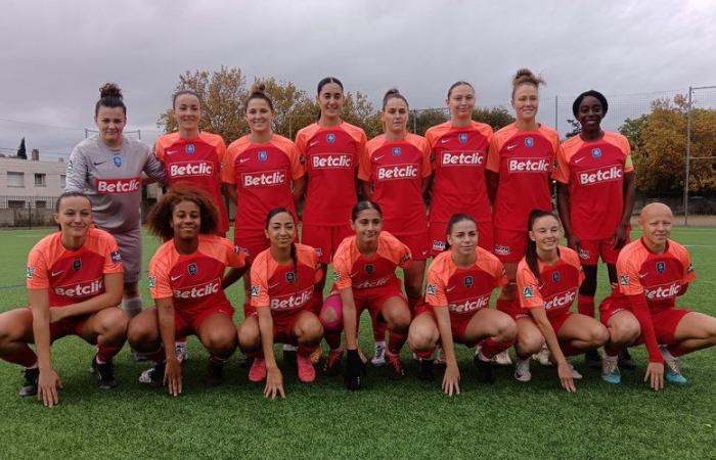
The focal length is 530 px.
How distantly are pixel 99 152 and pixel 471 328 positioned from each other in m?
2.93

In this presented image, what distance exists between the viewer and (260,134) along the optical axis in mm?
4121

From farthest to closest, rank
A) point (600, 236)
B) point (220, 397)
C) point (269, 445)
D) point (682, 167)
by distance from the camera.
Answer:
point (682, 167) → point (600, 236) → point (220, 397) → point (269, 445)

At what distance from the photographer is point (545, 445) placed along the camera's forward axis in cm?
247

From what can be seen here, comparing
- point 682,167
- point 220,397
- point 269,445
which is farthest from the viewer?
point 682,167

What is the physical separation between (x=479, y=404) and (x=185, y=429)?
5.20 feet

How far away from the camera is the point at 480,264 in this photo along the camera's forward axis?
349cm

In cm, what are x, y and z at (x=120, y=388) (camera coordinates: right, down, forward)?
(-150, 100, 335)

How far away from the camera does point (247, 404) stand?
3.03 metres

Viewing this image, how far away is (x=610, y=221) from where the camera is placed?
153 inches

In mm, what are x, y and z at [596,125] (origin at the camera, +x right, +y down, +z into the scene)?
(1772, -778, 3939)

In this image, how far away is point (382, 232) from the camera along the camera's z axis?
12.6 feet

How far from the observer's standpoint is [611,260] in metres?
3.93

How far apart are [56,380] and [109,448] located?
0.95 m

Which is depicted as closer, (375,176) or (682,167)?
(375,176)

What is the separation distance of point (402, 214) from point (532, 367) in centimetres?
144

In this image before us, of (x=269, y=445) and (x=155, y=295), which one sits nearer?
(x=269, y=445)

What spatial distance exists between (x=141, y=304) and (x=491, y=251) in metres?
2.81

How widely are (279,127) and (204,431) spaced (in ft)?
80.0

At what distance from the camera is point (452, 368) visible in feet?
10.5

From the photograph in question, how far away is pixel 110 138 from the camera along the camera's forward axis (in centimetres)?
389

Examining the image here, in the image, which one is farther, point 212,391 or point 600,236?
point 600,236

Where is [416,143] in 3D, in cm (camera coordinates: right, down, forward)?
(46, -67, 413)
